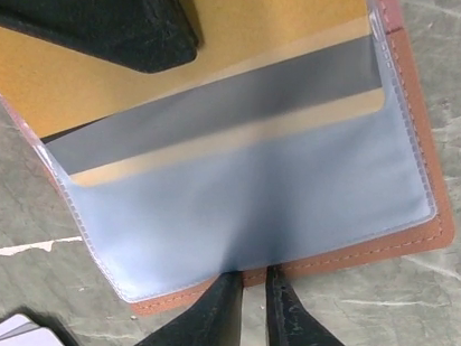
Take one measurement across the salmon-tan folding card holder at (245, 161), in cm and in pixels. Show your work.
Actual size: about 9.6 cm
Edges: (43, 161), (416, 71)
Size in the image = sqrt((416 - 43)^2 + (161 - 71)^2) = 384 px
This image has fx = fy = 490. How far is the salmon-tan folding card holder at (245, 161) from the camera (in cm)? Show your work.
Depth = focal length * actual size / size in the image = 490 * 9.6 / 384 = 12.2 cm
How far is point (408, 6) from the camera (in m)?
0.11
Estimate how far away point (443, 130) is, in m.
0.12
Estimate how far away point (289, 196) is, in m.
0.13
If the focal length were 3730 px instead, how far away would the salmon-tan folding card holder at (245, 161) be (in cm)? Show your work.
Depth = focal length * actual size / size in the image = 3730 * 9.6 / 384 = 93.2 cm
